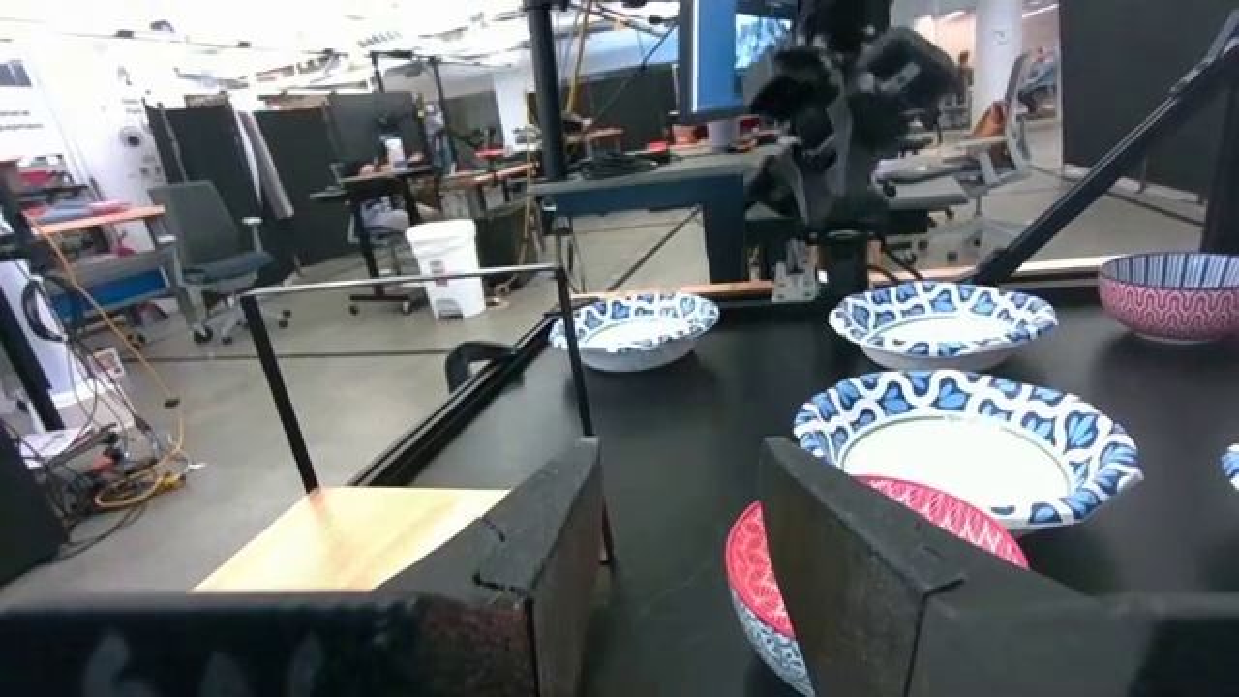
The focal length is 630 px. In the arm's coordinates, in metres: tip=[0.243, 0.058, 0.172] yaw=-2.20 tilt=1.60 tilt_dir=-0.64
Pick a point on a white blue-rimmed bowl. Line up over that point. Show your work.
White blue-rimmed bowl: pixel (999, 442)
Spot straight below the gripper: below the picture
Error right in the picture: about 0.219 m
Error up in the picture: about 0.280 m
Picture right, in the arm's axes = (cos(yaw), sin(yaw)) = (cos(-2.20), sin(-2.20)) = (-0.589, -0.808)
Picture up, in the arm's axes = (-sin(yaw), cos(yaw)) = (0.808, -0.589)
Move = error right * picture right + error up * picture up = 0.219 * (-0.589, -0.808) + 0.280 * (0.808, -0.589) = (0.097, -0.342) m
Goal = tip + move = (0.243, 0.058) + (0.097, -0.342) = (0.340, -0.284) m
Length of the move = sqrt(0.097^2 + (-0.342)^2) = 0.355 m
Lined up before the move (within 0.02 m)? 0.355 >= 0.02, so no
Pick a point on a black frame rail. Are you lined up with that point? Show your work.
Black frame rail: pixel (306, 477)
Spot straight below the gripper: below the picture
Error right in the picture: about -0.242 m
Error up in the picture: about 0.270 m
Picture right, in the arm's axes = (cos(yaw), sin(yaw)) = (cos(-2.20), sin(-2.20)) = (-0.589, -0.808)
Picture up, in the arm's axes = (-sin(yaw), cos(yaw)) = (0.808, -0.589)
Move = error right * picture right + error up * picture up = -0.242 * (-0.589, -0.808) + 0.270 * (0.808, -0.589) = (0.361, 0.037) m
Goal = tip + move = (0.243, 0.058) + (0.361, 0.037) = (0.604, 0.095) m
Length of the move = sqrt(0.361^2 + 0.037^2) = 0.363 m
Lined up (within 0.02 m)? 0.363 >= 0.02, so no
